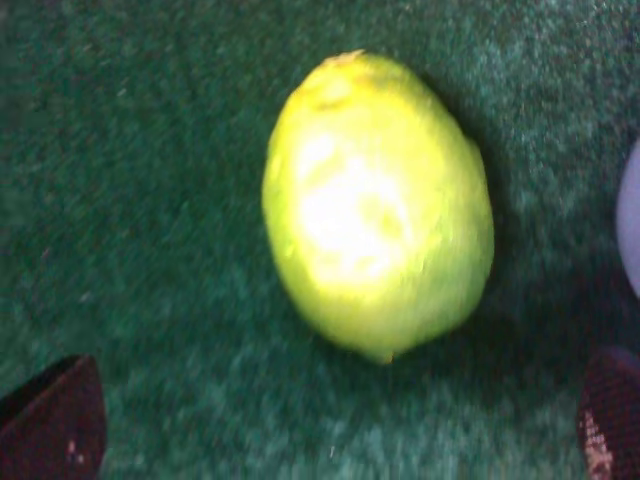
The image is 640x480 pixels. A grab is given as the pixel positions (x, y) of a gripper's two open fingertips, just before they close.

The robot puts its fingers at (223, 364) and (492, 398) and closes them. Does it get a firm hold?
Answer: No

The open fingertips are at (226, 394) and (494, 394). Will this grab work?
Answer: No

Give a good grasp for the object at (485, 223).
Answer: [[231, 219], [516, 188]]

